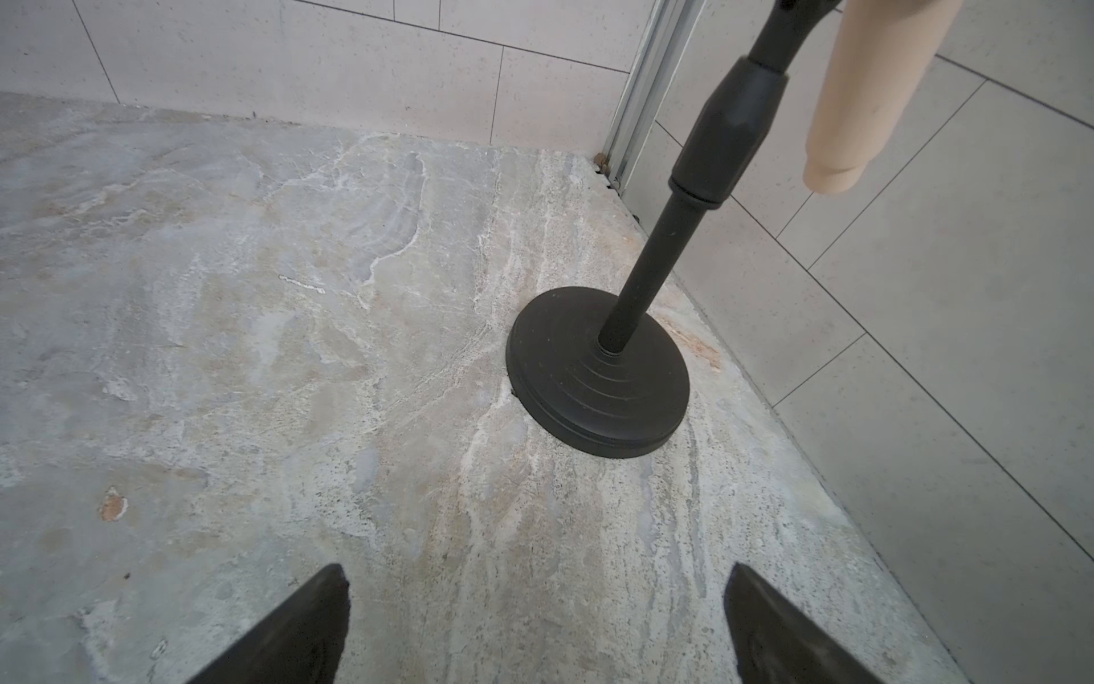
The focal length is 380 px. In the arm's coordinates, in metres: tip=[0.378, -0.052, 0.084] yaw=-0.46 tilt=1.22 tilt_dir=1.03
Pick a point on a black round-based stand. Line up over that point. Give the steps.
Black round-based stand: pixel (568, 380)
Where the gripper would land: (488, 640)
Error right in the picture ≈ 0.033 m
Error up in the picture ≈ 0.114 m
Picture right, in the arm's axes = (cos(yaw), sin(yaw)) = (cos(-0.46), sin(-0.46)) = (0.896, -0.444)
Picture up, in the arm's axes = (-sin(yaw), cos(yaw)) = (0.444, 0.896)
Move = error right × picture right + error up × picture up = 0.033 × (0.896, -0.444) + 0.114 × (0.444, 0.896) = (0.080, 0.087) m
New position = tip + move = (0.378, -0.052) + (0.080, 0.087) = (0.458, 0.035) m
Length of the move = √(0.080² + 0.087²) = 0.118 m
Lined up before moving (within 0.02 m)? 0.118 ≥ 0.02, so no
